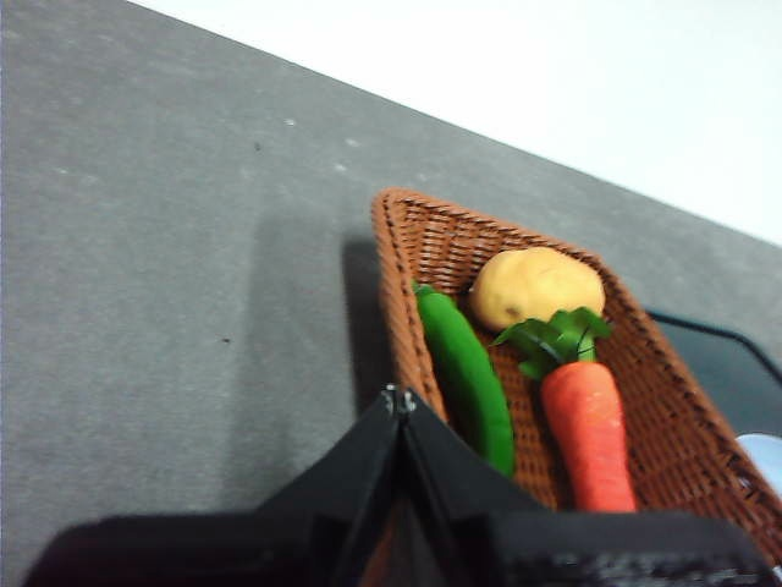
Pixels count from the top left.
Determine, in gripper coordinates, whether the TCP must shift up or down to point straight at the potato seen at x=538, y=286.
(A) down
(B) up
(A)
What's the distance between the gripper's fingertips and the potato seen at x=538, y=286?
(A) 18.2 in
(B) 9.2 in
(B)
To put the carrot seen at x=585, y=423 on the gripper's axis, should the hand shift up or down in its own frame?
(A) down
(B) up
(A)
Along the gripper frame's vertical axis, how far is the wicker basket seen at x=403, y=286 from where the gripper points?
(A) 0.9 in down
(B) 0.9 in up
(A)
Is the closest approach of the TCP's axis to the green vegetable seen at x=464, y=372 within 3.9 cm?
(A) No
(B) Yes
(A)
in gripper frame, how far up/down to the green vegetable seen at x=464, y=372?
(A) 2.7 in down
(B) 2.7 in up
(A)
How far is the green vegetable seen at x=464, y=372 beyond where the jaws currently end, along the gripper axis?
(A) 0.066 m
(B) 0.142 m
(B)
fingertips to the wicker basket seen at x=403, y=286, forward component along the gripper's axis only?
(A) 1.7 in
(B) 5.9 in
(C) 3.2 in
(B)
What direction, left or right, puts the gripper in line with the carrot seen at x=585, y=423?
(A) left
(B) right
(B)
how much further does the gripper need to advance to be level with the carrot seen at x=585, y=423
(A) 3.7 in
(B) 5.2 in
(B)
